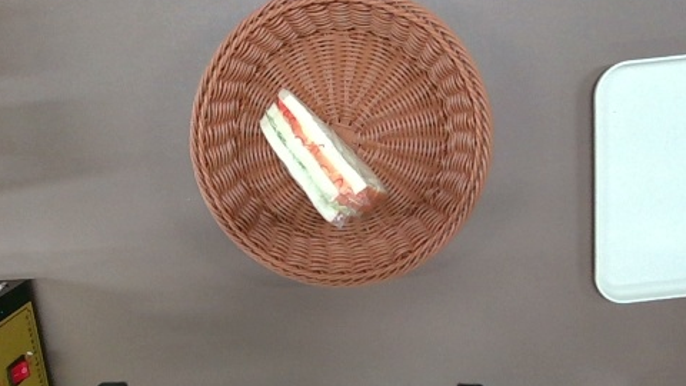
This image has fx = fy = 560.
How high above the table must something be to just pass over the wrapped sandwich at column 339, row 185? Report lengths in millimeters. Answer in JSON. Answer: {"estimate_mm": 125}
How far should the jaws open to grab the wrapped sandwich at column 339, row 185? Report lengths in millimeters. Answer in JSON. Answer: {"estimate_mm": 54}
